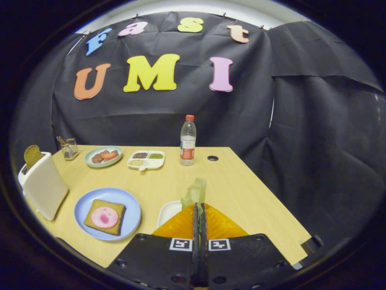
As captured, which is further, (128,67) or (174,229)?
(128,67)

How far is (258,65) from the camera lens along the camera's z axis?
0.691 meters

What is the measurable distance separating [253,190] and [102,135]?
3.178 ft

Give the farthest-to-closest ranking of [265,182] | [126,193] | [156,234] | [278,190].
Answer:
[265,182] → [278,190] → [126,193] → [156,234]

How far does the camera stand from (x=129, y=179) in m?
0.433

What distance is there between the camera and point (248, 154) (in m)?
0.983

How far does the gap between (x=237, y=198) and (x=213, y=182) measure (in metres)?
0.114

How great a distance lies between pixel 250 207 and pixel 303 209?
61.4 cm

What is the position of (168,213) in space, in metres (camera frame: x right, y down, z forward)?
(-0.071, 0.206, 0.294)

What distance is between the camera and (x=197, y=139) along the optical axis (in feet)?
2.977

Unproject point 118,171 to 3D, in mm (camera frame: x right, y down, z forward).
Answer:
(-318, 123, 468)

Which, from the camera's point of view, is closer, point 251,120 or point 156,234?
point 156,234

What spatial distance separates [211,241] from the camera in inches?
2.32

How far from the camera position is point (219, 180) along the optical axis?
0.475 metres

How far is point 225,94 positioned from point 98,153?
2.922 ft

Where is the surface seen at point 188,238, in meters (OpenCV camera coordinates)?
(-0.005, 0.076, 0.069)

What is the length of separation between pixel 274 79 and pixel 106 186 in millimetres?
1221

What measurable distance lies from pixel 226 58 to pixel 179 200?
985 millimetres

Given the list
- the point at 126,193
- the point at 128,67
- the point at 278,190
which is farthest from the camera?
the point at 278,190

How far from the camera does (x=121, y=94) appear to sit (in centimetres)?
70.4

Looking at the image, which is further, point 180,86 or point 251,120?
point 251,120

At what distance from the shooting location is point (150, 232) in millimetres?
229

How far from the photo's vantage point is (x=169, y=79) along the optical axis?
731mm
